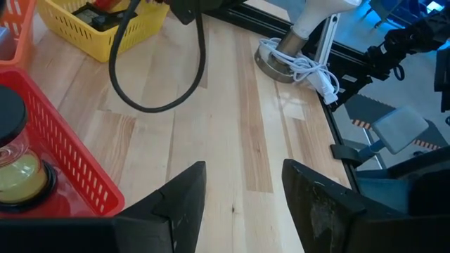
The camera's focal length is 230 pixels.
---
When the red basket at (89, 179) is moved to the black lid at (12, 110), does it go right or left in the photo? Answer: left
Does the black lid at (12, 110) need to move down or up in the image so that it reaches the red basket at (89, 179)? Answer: down
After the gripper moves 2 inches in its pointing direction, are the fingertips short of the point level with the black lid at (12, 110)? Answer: No.
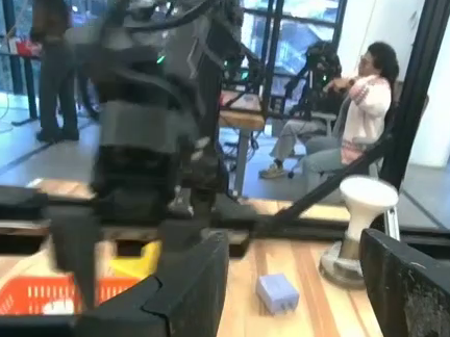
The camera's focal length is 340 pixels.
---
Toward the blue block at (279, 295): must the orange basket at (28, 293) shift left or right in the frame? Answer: right
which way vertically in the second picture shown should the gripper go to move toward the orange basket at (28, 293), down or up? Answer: down
